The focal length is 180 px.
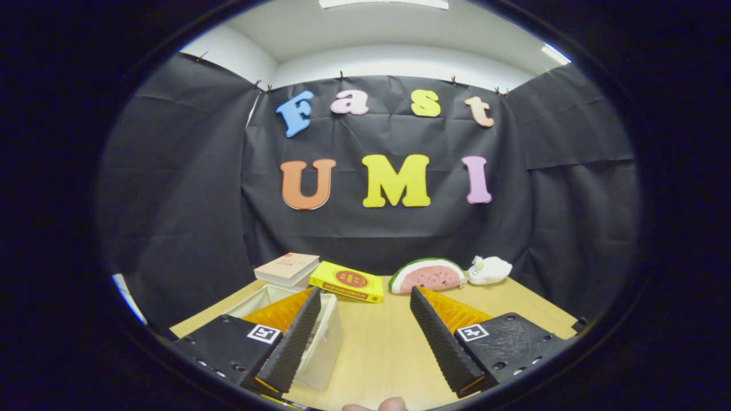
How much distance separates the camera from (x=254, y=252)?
94.6 centimetres

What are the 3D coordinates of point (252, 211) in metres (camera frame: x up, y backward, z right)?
(-0.025, -0.952, -0.718)

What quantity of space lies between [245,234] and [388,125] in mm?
1131

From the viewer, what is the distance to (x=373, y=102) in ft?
3.070

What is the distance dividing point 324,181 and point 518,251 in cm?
127.7

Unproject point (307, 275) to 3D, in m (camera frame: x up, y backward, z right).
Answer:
(-0.291, -0.614, -0.236)

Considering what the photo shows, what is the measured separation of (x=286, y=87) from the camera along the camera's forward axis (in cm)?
95.5

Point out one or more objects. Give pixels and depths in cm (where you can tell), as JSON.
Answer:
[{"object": "small white plush toy", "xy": [489, 270], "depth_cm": 57.5}, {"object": "watermelon-slice plush", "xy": [428, 275], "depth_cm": 61.0}, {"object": "pale book", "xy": [286, 268], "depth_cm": 61.0}, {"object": "yellow flat box", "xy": [346, 282], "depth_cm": 59.7}, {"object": "white fabric-sided storage box", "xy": [320, 342]}]

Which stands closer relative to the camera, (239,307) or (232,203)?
(239,307)

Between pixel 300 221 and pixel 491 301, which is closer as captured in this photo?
pixel 491 301

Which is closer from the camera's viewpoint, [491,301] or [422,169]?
[491,301]

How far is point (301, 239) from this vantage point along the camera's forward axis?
0.956 meters

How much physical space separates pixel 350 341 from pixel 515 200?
115.6 cm

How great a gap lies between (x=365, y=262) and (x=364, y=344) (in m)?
0.606

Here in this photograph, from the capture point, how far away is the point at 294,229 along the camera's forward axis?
37.72 inches

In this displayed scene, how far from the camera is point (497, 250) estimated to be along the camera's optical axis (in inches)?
35.19

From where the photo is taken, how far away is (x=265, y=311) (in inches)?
3.57

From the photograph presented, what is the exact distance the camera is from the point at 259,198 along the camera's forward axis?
0.944 metres
